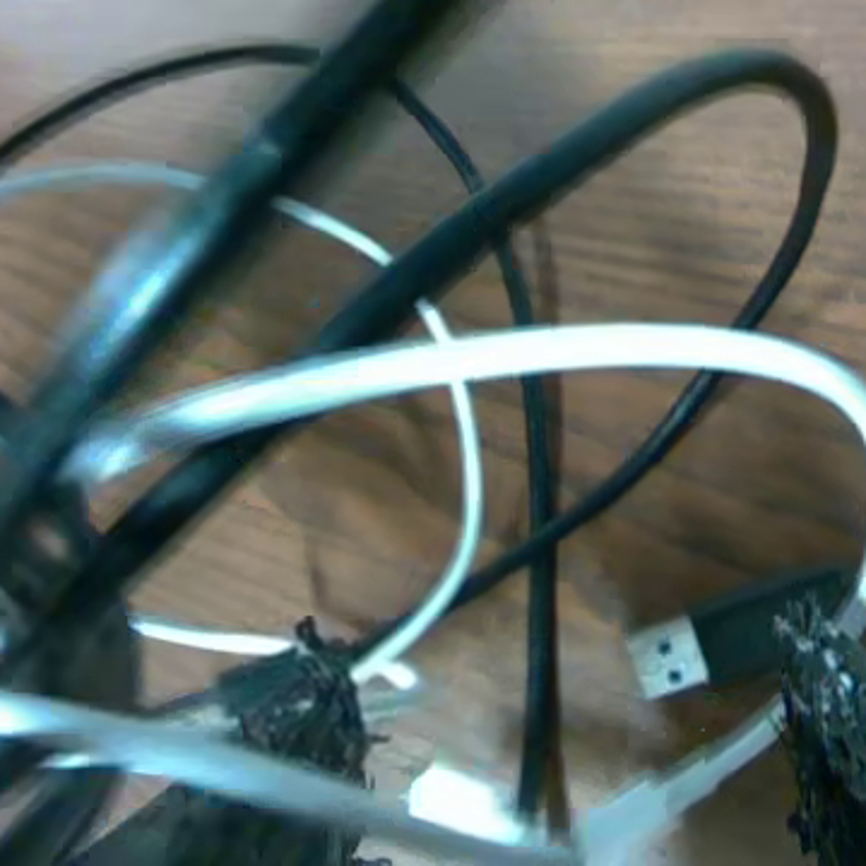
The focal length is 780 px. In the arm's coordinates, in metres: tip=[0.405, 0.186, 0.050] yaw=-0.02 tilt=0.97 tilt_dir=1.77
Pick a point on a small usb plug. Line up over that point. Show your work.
Small usb plug: at (677, 650)
Going straight down, the gripper lands at: (637, 766)
Offset right in the picture ~ 0.009 m
Offset up in the picture ~ 0.020 m
Picture right, in the arm's axes = (cos(yaw), sin(yaw)) = (cos(-0.02), sin(-0.02)) = (1.000, -0.020)
Picture up, in the arm's axes = (-sin(yaw), cos(yaw)) = (0.020, 1.000)
Move = offset right * picture right + offset up * picture up = 0.009 * (1.000, -0.020) + 0.020 * (0.020, 1.000) = (0.009, 0.020) m
Target = tip + move = (0.405, 0.186) + (0.009, 0.020) = (0.414, 0.206) m
Distance to move = sqrt(0.009**2 + 0.020**2) = 0.022 m
Lined up before the move (within 0.02 m)? 0.022 >= 0.02, so no
